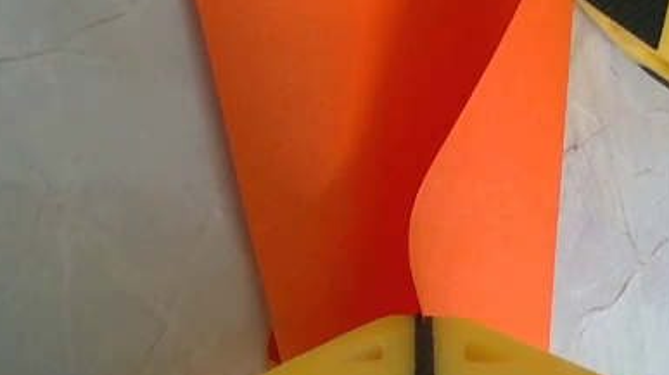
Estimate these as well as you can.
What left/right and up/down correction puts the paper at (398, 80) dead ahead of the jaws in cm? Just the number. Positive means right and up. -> -0.4, 3.1
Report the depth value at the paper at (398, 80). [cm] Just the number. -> 10.0
